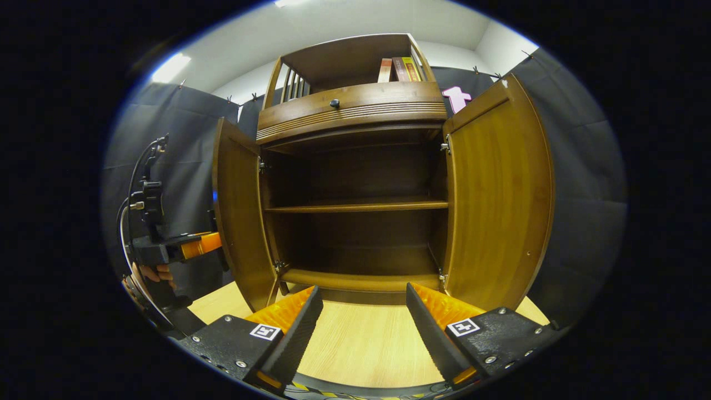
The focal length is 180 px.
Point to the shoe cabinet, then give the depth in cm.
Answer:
(355,183), 84.4 cm

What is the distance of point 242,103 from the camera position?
1064mm

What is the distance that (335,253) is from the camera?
32.86 inches

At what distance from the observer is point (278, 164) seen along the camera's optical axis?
605mm

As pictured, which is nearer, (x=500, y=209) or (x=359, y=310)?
(x=500, y=209)

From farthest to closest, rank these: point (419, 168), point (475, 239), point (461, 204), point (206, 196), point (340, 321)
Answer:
1. point (206, 196)
2. point (419, 168)
3. point (340, 321)
4. point (461, 204)
5. point (475, 239)

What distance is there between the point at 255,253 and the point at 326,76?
1.014m

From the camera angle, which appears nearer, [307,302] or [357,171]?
[307,302]

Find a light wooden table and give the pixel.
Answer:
(355,338)

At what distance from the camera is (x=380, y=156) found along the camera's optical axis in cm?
80.8

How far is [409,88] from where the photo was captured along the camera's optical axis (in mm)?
374

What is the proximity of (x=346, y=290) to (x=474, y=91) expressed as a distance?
1362 mm

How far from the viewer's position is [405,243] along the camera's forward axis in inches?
32.93

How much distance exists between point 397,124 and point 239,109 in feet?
4.872

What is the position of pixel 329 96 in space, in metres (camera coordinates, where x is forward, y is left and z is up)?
(0.429, 0.080, 0.360)

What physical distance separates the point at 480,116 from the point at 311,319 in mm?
362

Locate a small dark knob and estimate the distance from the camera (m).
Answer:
(334,103), 0.405 m

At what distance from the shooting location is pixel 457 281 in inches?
13.04

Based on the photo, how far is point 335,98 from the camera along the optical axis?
0.426 m

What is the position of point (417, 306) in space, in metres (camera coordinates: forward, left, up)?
(0.104, -0.045, -0.084)
